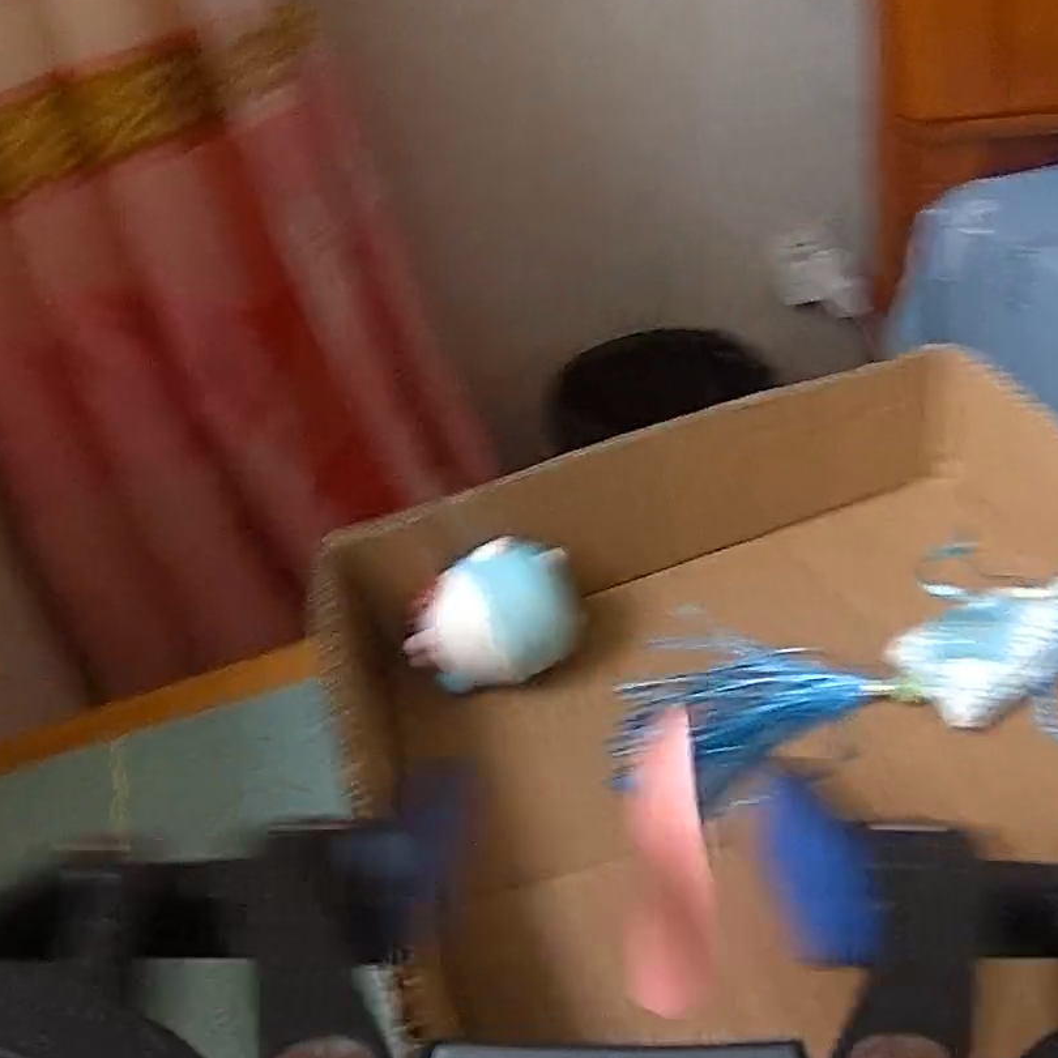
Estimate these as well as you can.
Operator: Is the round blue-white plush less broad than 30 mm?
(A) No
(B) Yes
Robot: (A)
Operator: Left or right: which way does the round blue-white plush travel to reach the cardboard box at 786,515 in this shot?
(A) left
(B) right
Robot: (B)
